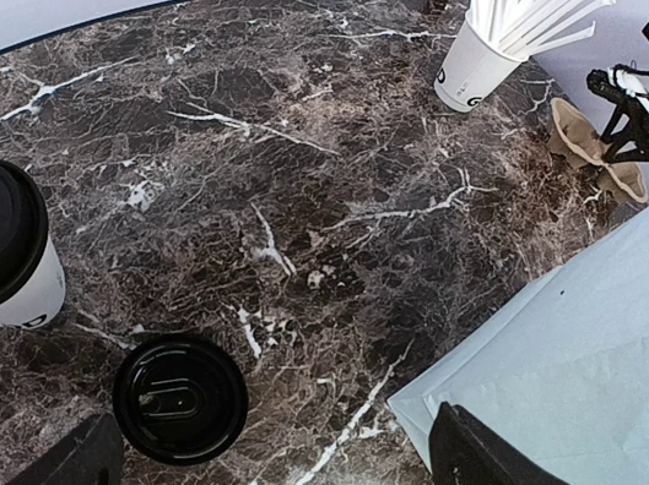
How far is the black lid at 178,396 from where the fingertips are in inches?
7.8
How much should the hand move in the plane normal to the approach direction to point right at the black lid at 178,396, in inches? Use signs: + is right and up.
(-2.5, -5.3)
